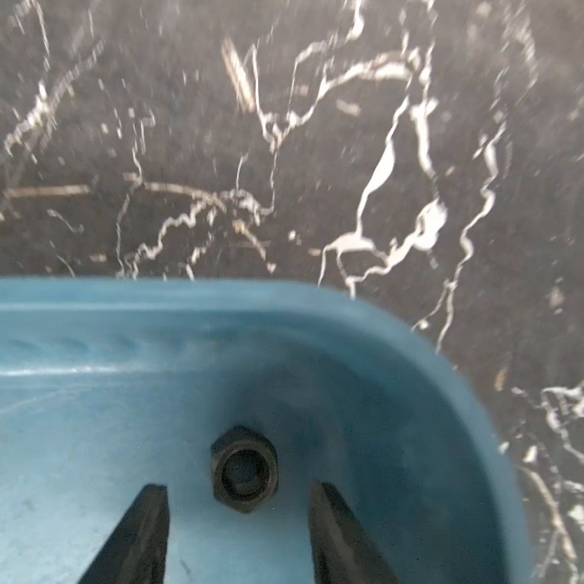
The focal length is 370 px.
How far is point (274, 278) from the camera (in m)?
0.142
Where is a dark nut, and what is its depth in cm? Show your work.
Pixel: (243, 453)
Edge pixels: (212, 470), (277, 469)
Span in pixels = √((277 - 212)² + (470 - 469)²) = 65 px
Physical span ≈ 2.1 cm
Distance from the camera = focal length × physical span / span in pixels = 370 × 2.1 / 65 = 12.0 cm
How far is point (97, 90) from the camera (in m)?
0.143
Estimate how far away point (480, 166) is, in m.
0.160
